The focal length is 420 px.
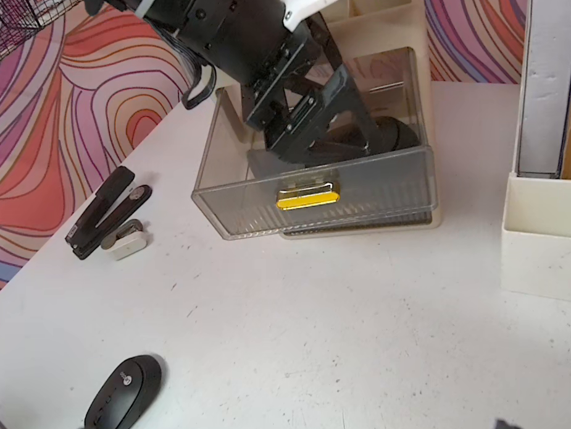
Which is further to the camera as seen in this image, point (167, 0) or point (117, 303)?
point (117, 303)

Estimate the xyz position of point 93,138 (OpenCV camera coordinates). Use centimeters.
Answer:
(-38.0, -14.0, 84.1)

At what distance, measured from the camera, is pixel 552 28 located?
37.8 cm

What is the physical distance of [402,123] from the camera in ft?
1.18

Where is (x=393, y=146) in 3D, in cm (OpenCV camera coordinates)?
(9.2, -5.4, 34.8)

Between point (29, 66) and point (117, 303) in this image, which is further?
point (29, 66)

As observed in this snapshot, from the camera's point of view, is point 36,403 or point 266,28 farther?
point 36,403

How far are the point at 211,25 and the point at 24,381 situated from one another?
53.5 cm

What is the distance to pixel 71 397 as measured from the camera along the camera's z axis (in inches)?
20.71

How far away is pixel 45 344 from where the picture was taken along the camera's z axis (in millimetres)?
600

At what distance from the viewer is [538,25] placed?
380 mm

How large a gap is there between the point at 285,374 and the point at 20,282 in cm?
51.3

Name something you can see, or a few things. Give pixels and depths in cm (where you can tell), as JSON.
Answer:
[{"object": "black stapler", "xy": [107, 212], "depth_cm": 71.5}, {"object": "smoky translucent drawer", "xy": [325, 212]}]

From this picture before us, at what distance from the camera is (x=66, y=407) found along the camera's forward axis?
20.42 inches

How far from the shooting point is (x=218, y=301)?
545mm

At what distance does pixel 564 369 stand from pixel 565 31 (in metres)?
0.29

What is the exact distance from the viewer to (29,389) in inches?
21.96

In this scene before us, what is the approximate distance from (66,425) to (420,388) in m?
0.41
